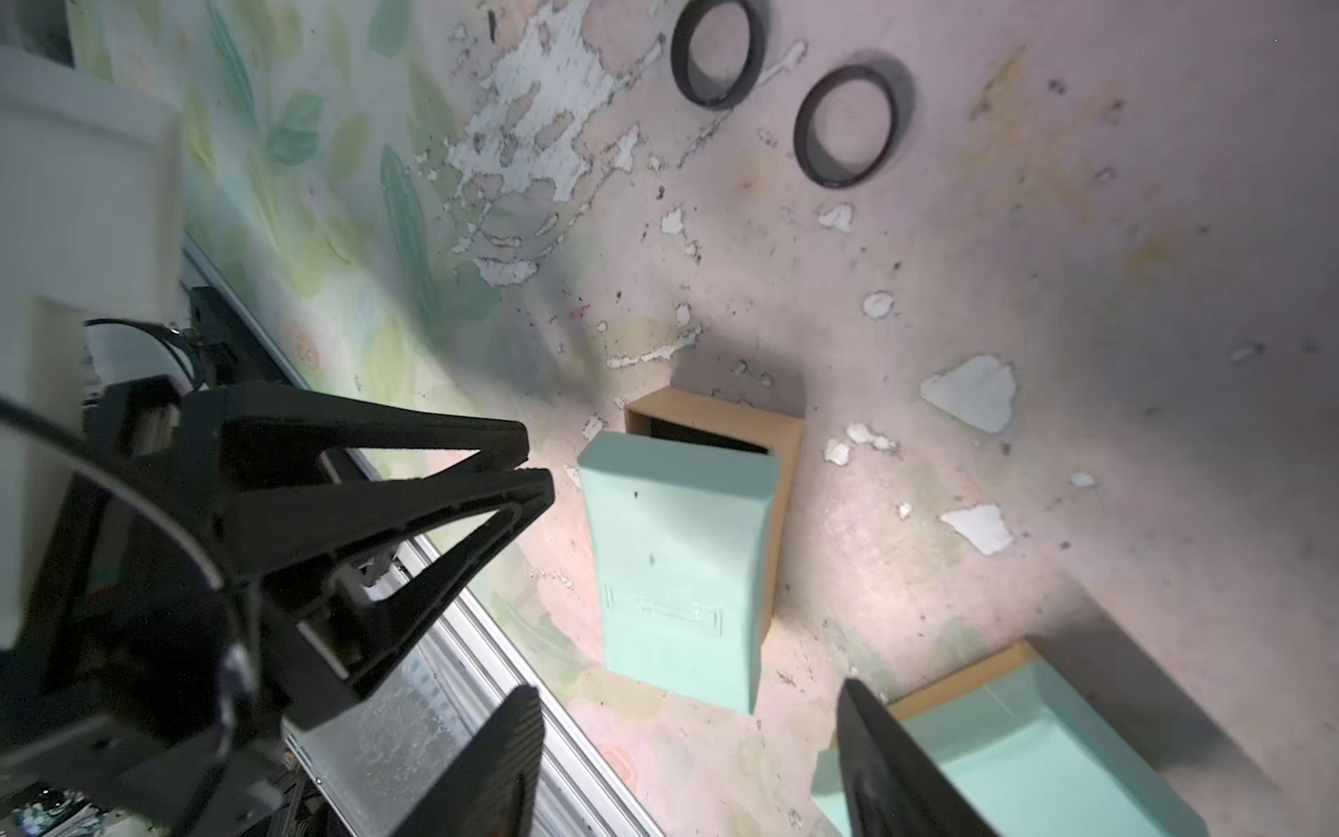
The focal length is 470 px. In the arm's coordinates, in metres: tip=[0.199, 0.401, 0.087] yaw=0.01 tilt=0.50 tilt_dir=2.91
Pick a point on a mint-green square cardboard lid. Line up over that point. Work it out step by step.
Mint-green square cardboard lid: pixel (676, 501)
Spot straight below the gripper: (740, 598)
Gap right in the picture ≈ -0.017 m
Gap up in the picture ≈ 0.024 m
Picture right, in the arm's axes = (cos(yaw), sin(yaw)) = (cos(0.01), sin(0.01)) = (1.000, 0.010)
Picture up, in the arm's axes = (-sin(yaw), cos(yaw)) = (-0.010, 1.000)
Move = gap right × picture right + gap up × picture up = -0.017 × (1.000, 0.010) + 0.024 × (-0.010, 1.000) = (-0.017, 0.024) m
Target = tip + move = (0.199, 0.401) + (-0.017, 0.024) = (0.182, 0.425) m
Length of the move = √((-0.017)² + 0.024²) = 0.029 m
Lined up before the move (within 0.02 m)? 0.029 ≥ 0.02, so no
